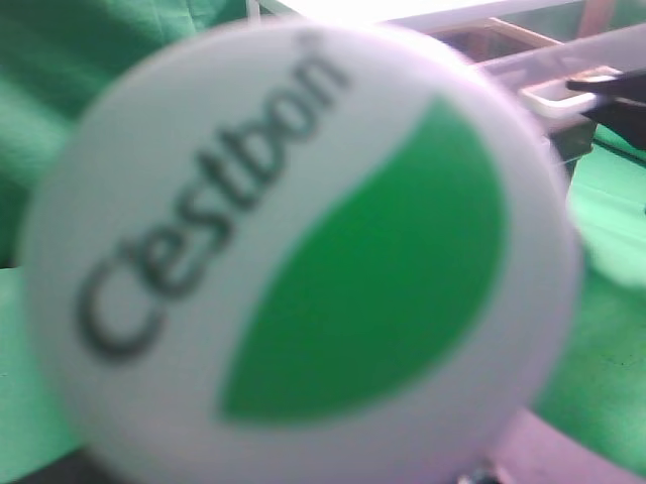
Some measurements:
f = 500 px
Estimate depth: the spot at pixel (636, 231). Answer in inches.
about 25.8 inches
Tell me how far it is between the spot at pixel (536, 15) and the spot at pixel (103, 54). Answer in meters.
about 0.452 meters
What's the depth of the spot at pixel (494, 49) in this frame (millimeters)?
about 465 millimeters
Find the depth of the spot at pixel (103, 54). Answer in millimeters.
about 557 millimeters
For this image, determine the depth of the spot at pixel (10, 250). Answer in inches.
about 23.9 inches
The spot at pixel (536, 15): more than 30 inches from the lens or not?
no
